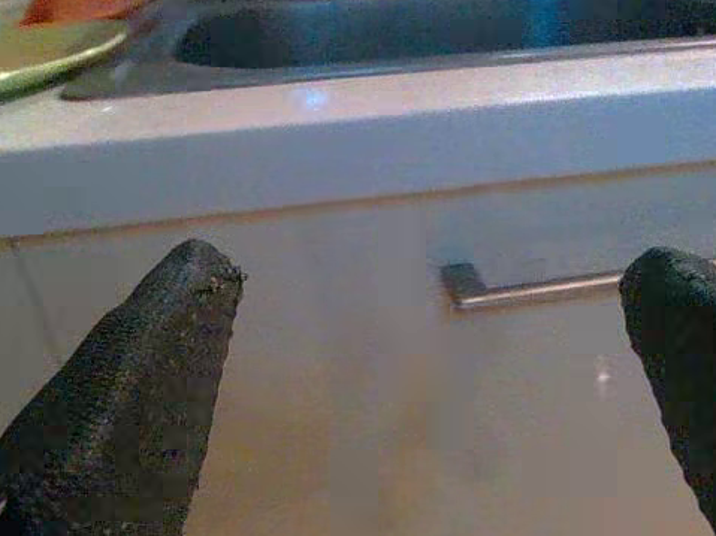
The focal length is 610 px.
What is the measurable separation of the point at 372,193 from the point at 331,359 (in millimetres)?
95

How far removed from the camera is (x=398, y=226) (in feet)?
0.882

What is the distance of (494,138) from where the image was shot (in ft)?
0.820

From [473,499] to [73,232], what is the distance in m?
0.282

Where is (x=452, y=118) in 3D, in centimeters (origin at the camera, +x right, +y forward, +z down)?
(3.9, 24.5, -6.1)

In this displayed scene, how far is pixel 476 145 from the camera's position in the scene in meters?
0.251

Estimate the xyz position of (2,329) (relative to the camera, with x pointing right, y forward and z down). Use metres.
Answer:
(-0.158, 0.276, 0.027)

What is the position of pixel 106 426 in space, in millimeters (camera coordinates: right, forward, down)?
(-26, 64, 16)

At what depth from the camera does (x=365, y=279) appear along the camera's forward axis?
0.284m

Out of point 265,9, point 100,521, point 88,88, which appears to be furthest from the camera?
point 265,9

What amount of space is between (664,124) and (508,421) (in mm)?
184

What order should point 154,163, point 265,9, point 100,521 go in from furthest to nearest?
point 265,9 > point 154,163 > point 100,521

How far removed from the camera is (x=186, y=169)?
24.0 cm

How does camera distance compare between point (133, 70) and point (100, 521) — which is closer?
point (100, 521)

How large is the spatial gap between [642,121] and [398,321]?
0.475ft

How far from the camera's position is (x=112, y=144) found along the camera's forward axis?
235 millimetres

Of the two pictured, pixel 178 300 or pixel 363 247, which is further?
pixel 363 247

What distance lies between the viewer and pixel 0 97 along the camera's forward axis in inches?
11.21

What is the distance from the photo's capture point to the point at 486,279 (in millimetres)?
292

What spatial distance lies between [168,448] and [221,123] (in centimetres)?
18.8

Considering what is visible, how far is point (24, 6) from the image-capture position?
1.018 ft

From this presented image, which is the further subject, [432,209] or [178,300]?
[432,209]

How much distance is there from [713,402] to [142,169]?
0.705ft
